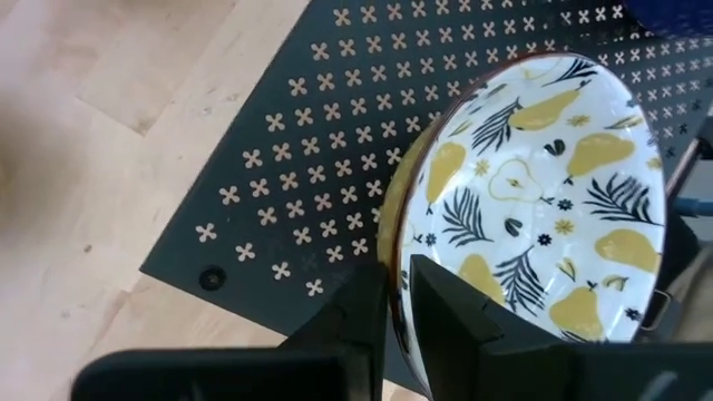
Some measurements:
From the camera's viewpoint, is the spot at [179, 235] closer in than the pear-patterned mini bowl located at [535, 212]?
Yes
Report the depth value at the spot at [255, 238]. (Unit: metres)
0.141 m
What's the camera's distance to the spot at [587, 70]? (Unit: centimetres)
12.2 cm
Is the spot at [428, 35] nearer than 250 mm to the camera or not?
Yes
